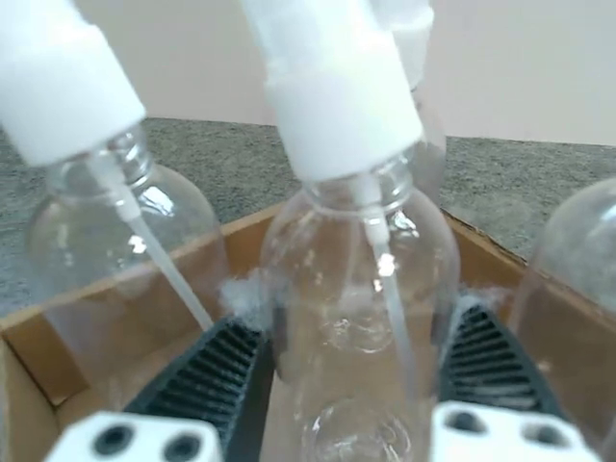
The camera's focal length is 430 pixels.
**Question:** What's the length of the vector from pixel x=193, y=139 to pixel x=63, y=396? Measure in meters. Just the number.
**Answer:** 0.208

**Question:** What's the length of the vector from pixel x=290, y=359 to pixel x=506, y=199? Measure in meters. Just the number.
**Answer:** 0.186

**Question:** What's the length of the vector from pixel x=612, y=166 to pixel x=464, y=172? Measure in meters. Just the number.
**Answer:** 0.090

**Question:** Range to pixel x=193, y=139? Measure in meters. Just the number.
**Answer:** 0.317

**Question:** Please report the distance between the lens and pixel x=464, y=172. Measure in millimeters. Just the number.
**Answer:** 267

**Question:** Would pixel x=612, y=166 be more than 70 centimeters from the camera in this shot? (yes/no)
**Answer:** no

